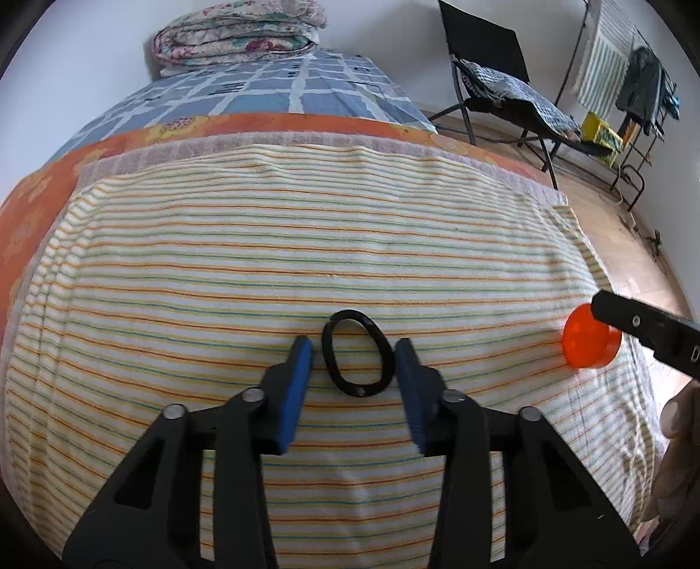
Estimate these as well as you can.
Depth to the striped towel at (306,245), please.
~15.8 centimetres.
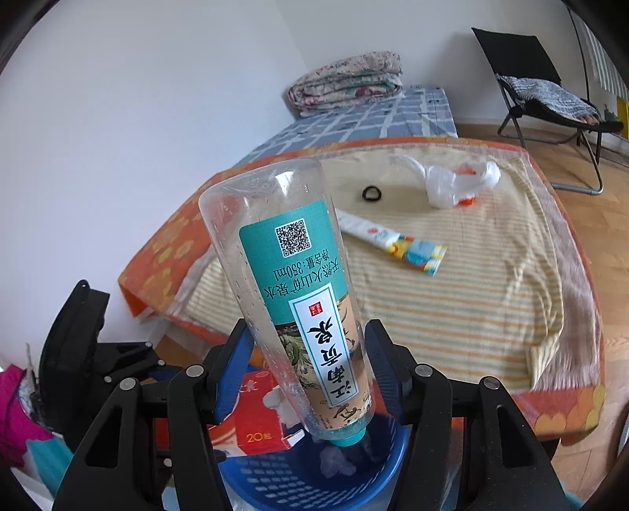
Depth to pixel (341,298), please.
~9.8 centimetres.
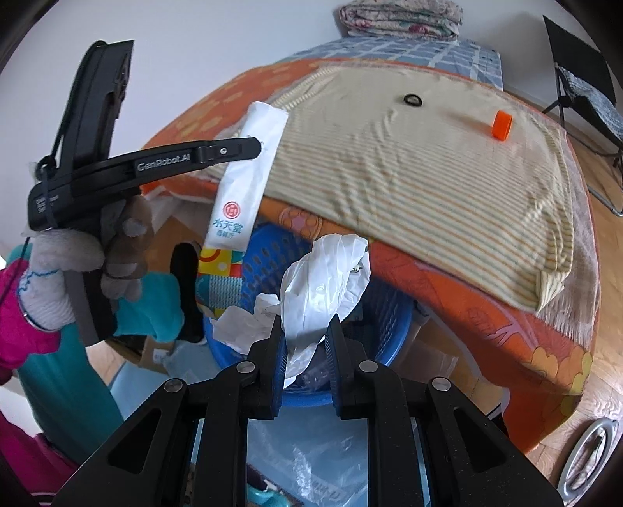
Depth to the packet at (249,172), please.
~19.2 centimetres.
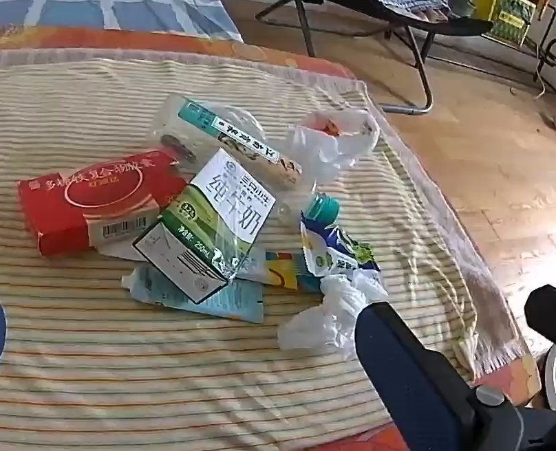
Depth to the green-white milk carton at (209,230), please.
~27.6 centimetres.
